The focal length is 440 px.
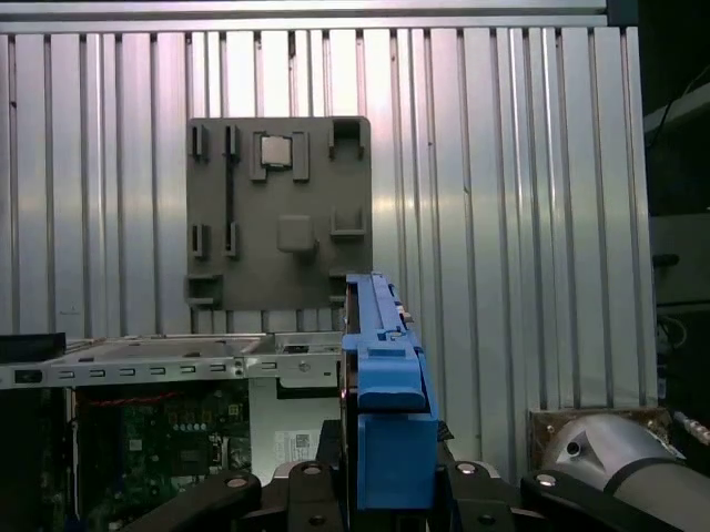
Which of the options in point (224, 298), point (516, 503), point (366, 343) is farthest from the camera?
point (224, 298)

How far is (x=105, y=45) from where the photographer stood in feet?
1.65

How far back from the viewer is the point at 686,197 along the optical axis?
1404 millimetres

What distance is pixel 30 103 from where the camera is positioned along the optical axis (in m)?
0.50

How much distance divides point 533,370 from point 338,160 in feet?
1.09

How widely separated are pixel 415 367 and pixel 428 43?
0.51 meters

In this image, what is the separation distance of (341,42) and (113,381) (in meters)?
0.43

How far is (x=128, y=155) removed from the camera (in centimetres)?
50.2

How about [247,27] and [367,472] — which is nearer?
[367,472]

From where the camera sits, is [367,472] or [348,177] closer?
[367,472]

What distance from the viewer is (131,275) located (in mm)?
497

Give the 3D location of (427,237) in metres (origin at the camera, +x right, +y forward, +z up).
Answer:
(0.087, 0.512, 0.039)

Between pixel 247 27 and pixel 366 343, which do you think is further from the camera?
pixel 247 27

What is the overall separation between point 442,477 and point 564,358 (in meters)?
0.46

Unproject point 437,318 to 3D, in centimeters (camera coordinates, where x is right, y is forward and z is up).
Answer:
(9.9, 51.1, -5.5)

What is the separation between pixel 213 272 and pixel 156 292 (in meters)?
0.07

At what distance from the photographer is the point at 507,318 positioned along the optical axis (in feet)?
1.68

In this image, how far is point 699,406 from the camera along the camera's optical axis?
1362mm

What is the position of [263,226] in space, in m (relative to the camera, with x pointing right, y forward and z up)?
(-0.100, 0.496, 0.050)

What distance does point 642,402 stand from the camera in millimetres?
514

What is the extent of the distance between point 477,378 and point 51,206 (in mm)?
530

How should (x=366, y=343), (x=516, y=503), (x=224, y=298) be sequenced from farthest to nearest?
(x=224, y=298) > (x=366, y=343) > (x=516, y=503)

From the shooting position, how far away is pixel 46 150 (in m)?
0.50
